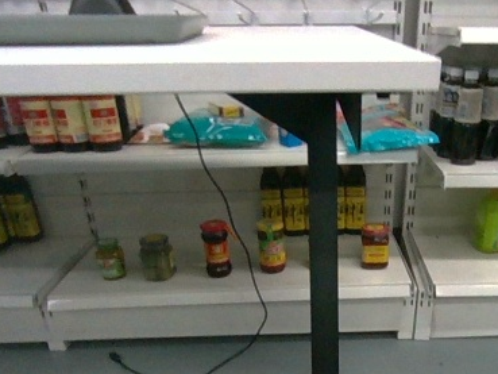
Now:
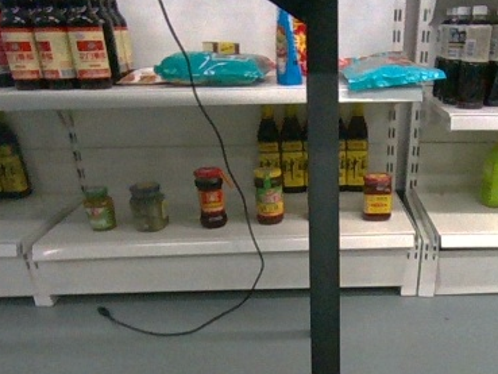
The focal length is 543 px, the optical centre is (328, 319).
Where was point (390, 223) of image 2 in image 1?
[387, 272]
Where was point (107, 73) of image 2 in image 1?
[118, 137]
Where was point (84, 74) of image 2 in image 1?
[97, 139]
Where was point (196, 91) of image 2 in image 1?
[202, 154]
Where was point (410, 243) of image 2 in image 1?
[407, 293]
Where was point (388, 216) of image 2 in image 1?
[385, 265]
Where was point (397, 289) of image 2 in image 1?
[394, 333]
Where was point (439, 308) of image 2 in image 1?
[435, 351]
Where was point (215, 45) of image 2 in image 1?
[220, 109]
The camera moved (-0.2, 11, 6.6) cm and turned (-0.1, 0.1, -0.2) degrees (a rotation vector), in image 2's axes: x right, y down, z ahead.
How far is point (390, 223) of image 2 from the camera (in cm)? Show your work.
Same point in image 1: (387, 272)
Lens distortion: small
With the camera's turn undone = (387, 272) rotated by (0.1, -0.1, 0.2) degrees = (386, 271)
Shift in y = 271 - 223 = 48 px
Pixels from centre = 271 - 319 = -48 px
Depth = (focal length * move down - pixels from centre * move ahead) / shift = (543 * 11 - (-48) * 6.6) / 48 = (5973 - (-316.8)) / 48 = 6289.8 / 48 = 131.0 cm
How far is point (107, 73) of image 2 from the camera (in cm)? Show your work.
Same point in image 1: (118, 137)
Lens distortion: small
With the camera's turn undone = (118, 137) rotated by (0.1, -0.1, 0.2) degrees = (117, 135)
Shift in y = 135 - 73 = 62 px
Pixels from centre = 135 - 319 = -184 px
Depth = (focal length * move down - pixels from centre * move ahead) / shift = (543 * 11 - (-184) * 6.6) / 62 = (5973 - (-1214.4)) / 62 = 7187.4 / 62 = 115.9 cm
